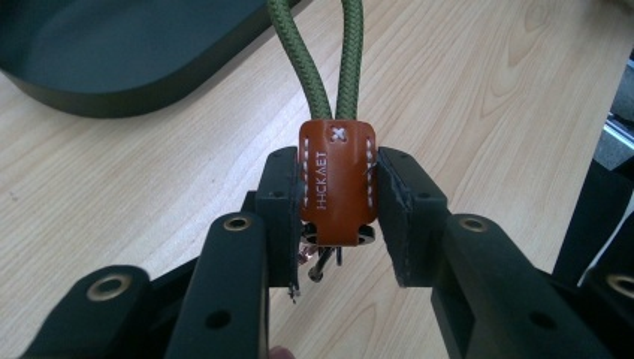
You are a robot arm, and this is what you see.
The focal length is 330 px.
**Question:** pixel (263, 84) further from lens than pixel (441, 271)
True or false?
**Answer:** true

